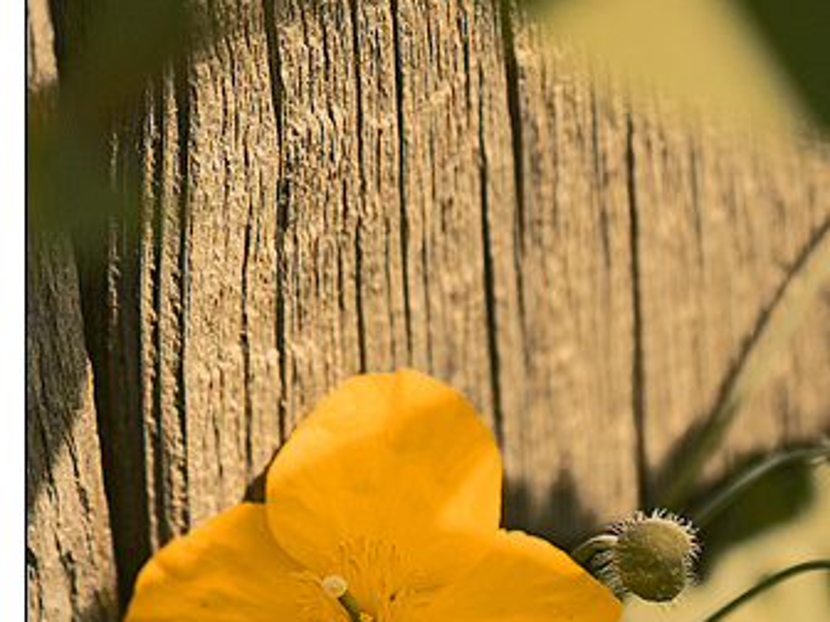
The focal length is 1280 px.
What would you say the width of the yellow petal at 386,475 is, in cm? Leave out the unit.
2.2
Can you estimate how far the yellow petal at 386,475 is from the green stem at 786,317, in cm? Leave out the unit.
4.8
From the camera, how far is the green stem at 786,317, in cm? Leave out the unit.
13.8
